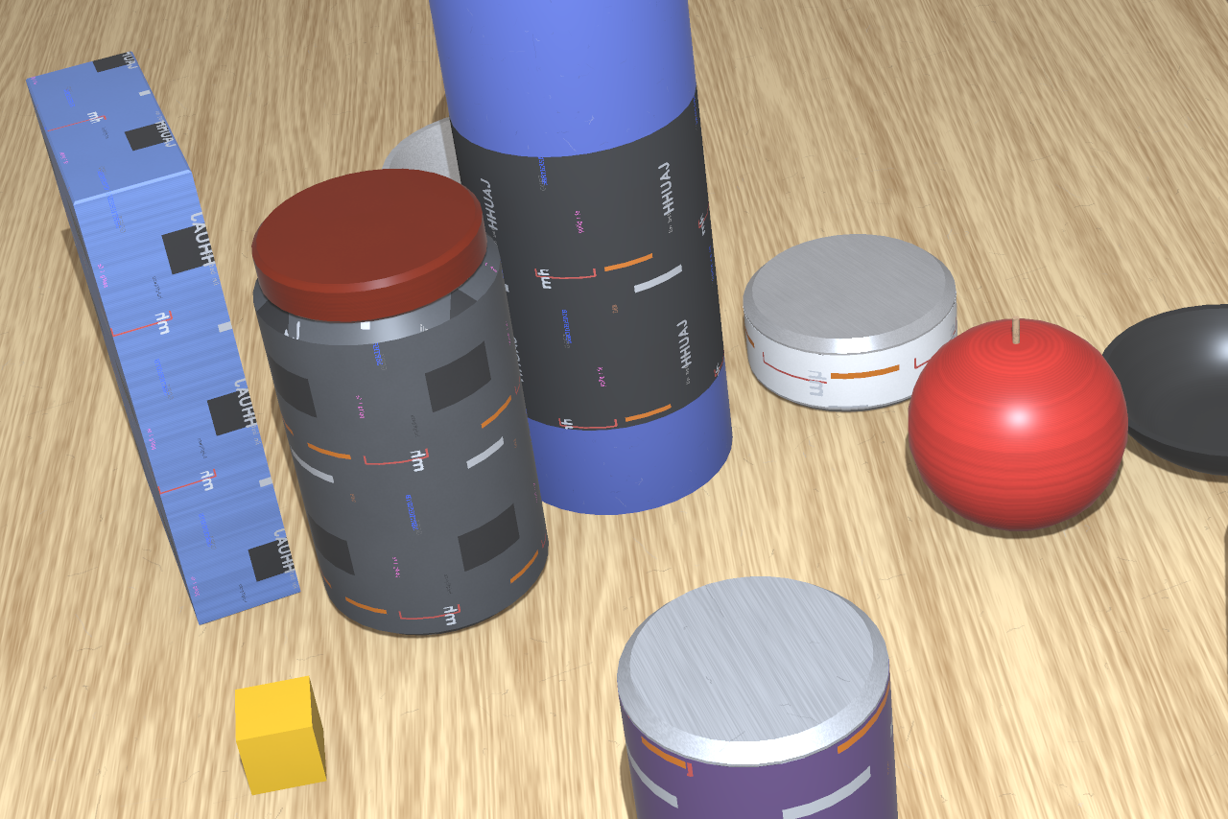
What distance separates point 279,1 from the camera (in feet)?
4.07

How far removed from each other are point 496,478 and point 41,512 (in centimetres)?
22.2

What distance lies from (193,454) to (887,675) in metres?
0.29

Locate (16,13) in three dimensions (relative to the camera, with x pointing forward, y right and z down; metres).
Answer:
(1.270, -0.348, -0.231)

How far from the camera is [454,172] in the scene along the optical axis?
93.5cm

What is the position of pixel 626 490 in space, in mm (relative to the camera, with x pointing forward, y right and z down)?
(817, 5, 30)

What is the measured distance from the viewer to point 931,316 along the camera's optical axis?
0.85 meters

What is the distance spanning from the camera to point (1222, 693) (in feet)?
2.33

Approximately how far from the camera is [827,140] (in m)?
1.04

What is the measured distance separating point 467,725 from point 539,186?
18.5 cm

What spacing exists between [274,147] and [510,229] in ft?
1.22

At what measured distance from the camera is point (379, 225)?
72.0 centimetres

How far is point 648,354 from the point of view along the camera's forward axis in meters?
0.79

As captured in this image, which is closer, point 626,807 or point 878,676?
point 878,676

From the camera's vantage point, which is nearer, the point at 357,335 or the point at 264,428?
the point at 357,335

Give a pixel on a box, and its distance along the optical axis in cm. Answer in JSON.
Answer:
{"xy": [166, 331], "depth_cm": 73.0}

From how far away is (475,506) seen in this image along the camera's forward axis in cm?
74.7

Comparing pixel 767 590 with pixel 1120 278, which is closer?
pixel 767 590

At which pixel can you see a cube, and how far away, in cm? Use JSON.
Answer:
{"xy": [280, 735], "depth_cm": 71.1}
